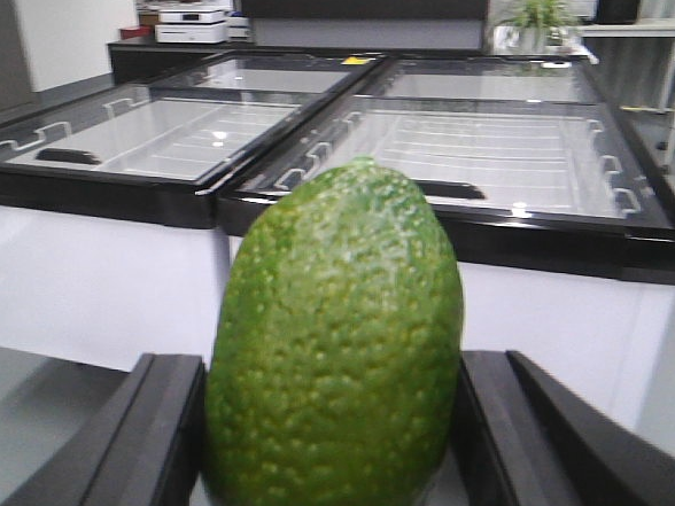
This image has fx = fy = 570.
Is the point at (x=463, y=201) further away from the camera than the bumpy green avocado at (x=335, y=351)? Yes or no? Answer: yes
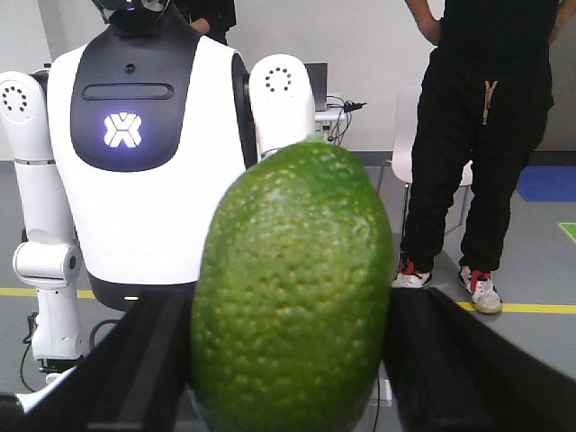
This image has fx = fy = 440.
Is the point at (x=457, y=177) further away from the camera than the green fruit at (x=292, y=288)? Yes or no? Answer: yes
